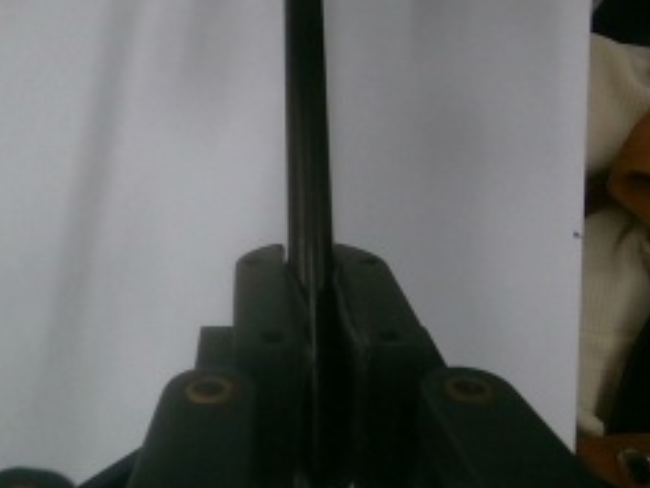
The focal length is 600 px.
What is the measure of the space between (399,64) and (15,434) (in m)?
0.164

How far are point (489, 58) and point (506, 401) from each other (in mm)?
170

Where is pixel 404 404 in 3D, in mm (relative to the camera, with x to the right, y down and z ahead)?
(10, 21, 79)

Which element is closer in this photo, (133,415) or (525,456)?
(525,456)

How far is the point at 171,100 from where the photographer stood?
0.598ft

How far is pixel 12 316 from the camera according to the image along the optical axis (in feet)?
0.496

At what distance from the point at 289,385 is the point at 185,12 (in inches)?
6.08

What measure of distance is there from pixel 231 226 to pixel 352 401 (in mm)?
102

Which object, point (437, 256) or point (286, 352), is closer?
point (286, 352)

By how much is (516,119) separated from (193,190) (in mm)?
113

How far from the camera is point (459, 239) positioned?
19.3 centimetres

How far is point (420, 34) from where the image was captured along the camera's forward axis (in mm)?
213

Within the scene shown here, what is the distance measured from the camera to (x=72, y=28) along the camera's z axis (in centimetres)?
18.1

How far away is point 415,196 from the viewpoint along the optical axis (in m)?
0.193

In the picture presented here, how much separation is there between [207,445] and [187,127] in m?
0.137

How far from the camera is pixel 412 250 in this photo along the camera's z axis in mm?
188

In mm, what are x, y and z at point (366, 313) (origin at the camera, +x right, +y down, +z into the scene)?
(6, 10, 88)

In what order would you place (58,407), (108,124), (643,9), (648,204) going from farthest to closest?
1. (643,9)
2. (648,204)
3. (108,124)
4. (58,407)

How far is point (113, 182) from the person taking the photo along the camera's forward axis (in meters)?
0.170

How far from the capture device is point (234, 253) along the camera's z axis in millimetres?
173

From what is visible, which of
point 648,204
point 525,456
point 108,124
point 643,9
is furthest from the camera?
point 643,9

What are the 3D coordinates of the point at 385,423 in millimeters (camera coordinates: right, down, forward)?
(8, 24, 79)

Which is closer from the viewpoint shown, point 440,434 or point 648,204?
point 440,434
